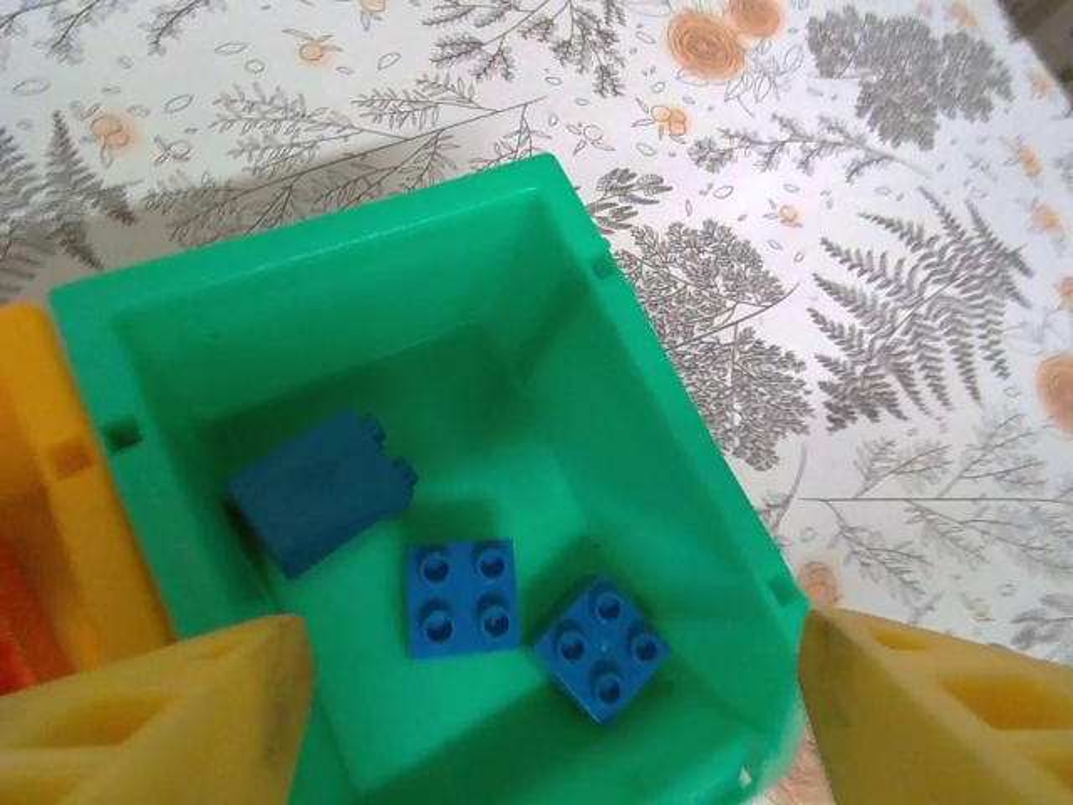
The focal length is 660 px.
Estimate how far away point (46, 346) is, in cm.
12.7
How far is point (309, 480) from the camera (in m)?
0.17
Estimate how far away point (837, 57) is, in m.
0.33
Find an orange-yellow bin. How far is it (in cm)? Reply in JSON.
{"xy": [64, 527], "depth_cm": 11.9}
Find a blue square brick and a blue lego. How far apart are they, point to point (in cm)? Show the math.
Blue square brick: at (601, 649), depth ≈ 19.1 cm
Blue lego: at (311, 495), depth ≈ 17.1 cm
Gap in the image plane ≈ 9.2 cm
Depth gap = 19.1 - 17.1 = 2.0 cm
Distance = sqrt(gap in the image plane^2 + depth gap^2) = sqrt(9.2^2 + 2.0^2) = 9.4 cm
